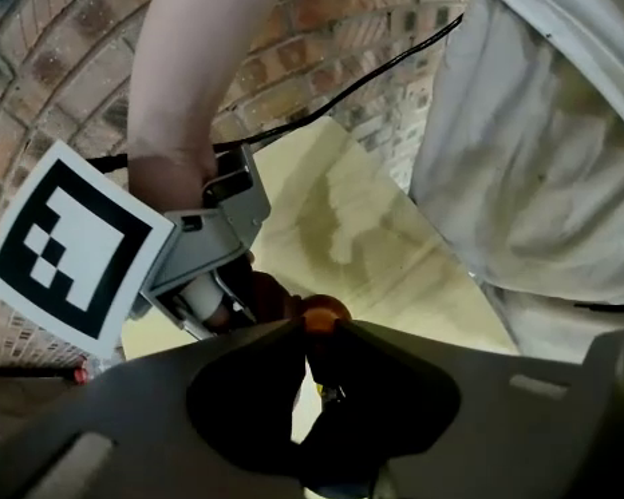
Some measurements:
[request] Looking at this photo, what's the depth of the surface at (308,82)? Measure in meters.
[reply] 0.273 meters.
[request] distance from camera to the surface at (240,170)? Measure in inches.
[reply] 5.4 inches.
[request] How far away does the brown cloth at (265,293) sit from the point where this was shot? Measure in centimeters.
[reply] 15.1 centimeters.
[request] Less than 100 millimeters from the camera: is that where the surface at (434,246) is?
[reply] No.
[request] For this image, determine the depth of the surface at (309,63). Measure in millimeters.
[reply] 242 millimeters.
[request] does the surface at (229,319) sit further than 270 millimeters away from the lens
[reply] No.
